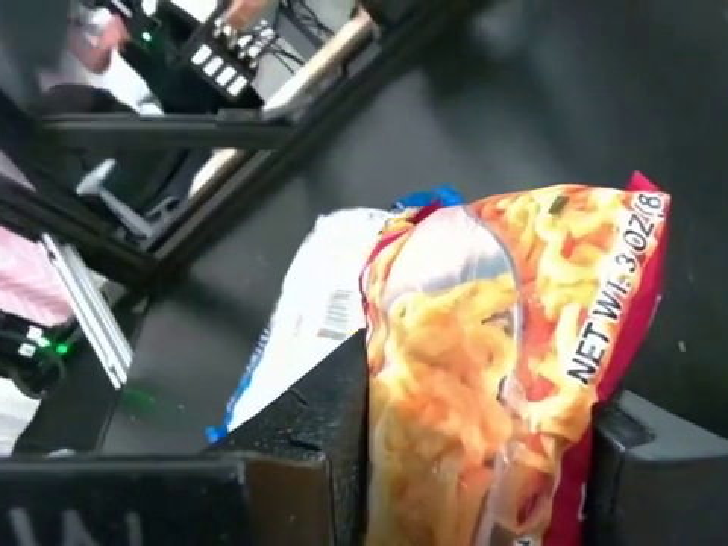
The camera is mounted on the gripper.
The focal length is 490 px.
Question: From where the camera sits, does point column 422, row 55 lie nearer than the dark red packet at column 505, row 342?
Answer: nope

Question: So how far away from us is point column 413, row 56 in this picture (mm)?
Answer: It's about 357 mm away.

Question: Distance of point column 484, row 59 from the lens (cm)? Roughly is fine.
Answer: About 28 cm.

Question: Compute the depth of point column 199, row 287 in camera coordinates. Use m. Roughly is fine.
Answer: 0.43 m.

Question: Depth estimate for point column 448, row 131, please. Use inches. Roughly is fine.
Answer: The camera is 11 in from point column 448, row 131.

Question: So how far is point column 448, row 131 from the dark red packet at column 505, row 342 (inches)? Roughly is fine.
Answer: 9 in or so.

